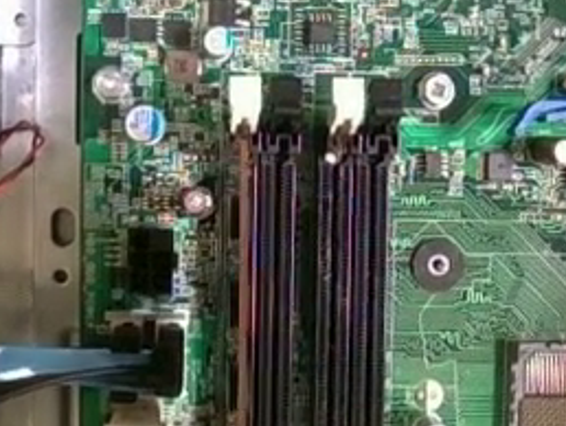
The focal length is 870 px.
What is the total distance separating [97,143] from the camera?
19.1cm

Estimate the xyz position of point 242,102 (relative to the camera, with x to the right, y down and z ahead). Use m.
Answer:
(-0.009, -0.023, 0.181)

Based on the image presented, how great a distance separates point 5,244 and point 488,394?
0.117m

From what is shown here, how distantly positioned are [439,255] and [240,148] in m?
0.052

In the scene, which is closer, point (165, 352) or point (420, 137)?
point (165, 352)

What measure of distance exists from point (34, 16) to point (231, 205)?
6.4 centimetres

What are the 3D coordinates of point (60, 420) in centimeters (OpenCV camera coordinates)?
(-5.2, 4.9, 20.0)

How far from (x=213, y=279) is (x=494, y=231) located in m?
0.065

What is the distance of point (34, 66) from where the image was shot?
19.7 cm

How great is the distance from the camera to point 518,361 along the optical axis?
0.204 meters

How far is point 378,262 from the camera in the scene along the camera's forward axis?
196mm

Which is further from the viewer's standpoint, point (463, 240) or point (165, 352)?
point (463, 240)

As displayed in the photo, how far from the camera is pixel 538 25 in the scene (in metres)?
0.203

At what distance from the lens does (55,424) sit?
20.0 centimetres

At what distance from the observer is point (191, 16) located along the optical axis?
192mm

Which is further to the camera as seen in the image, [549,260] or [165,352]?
[549,260]

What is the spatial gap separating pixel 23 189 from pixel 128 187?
2.8cm

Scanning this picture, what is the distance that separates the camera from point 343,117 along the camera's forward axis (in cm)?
18.1

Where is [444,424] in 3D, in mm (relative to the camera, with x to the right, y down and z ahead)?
(36, 48, 204)

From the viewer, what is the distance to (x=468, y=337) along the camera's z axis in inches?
8.05
